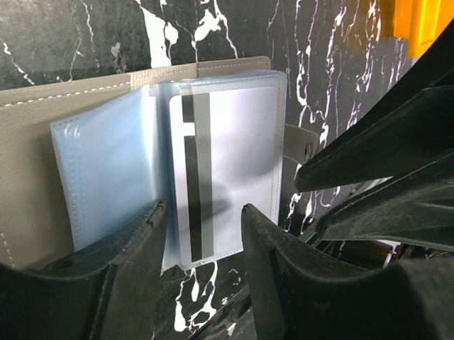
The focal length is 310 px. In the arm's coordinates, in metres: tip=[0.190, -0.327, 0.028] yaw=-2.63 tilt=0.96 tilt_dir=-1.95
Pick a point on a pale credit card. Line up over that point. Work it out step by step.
Pale credit card: pixel (223, 156)
Going straight down, the gripper lands at: (201, 209)
Gap right in the image ≈ 0.011 m
Gap up in the image ≈ 0.025 m
Image right, in the arm's axes = (cos(yaw), sin(yaw)) = (cos(-2.63), sin(-2.63)) = (-0.872, -0.490)
Image up, in the arm's axes = (-sin(yaw), cos(yaw)) = (0.490, -0.872)
Move = gap right × image right + gap up × image up = 0.011 × (-0.872, -0.490) + 0.025 × (0.490, -0.872) = (0.003, -0.027) m
Target = tip + move = (0.190, -0.327) + (0.003, -0.027) = (0.193, -0.354) m
Distance to move = √(0.003² + (-0.027)²) = 0.027 m
Lined up already (within 0.02 m)? 0.027 ≥ 0.02, so no
